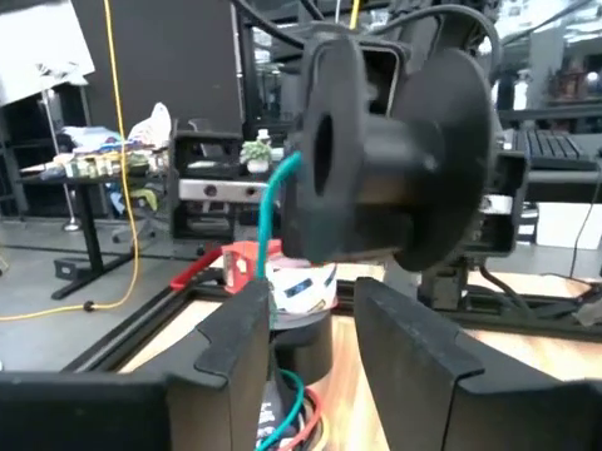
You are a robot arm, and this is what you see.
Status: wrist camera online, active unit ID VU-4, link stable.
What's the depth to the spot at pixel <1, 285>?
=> 2.72 m
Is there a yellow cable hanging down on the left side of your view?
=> Yes, there is.
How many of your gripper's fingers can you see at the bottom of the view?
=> Two
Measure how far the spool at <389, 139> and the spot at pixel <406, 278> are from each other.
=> 0.53 m
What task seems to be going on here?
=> It looks like you are handling cables or a spool at a workbench.
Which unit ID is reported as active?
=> VU-4
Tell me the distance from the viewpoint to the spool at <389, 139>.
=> 0.12 m
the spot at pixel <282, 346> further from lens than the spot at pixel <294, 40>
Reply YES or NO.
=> YES
